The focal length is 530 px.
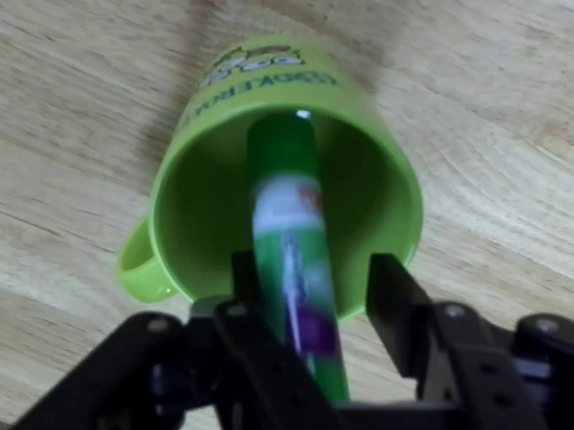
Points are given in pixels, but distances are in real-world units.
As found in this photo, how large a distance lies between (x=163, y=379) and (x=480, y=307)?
0.239 metres

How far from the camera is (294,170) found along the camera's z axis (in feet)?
0.582

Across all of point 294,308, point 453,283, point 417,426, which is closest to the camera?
point 417,426

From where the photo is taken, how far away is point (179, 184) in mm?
185

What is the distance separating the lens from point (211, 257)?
0.198 meters

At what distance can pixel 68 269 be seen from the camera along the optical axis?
28.8 cm

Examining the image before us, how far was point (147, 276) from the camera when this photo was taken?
0.194 m

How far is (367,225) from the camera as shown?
0.199 metres

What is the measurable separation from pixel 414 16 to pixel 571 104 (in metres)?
0.083

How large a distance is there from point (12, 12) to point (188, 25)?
7.6 cm

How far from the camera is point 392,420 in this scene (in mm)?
95

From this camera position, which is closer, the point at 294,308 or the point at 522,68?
the point at 294,308

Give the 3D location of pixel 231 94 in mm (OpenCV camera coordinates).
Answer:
(-17, -36, 160)

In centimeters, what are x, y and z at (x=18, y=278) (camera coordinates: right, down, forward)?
(-15.5, 3.7, 29.0)

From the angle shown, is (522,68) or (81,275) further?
(81,275)

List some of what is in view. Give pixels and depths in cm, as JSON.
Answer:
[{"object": "paper glue", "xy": [291, 239], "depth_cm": 16.2}]

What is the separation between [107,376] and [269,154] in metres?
0.104

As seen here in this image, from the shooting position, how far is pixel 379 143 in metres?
0.153
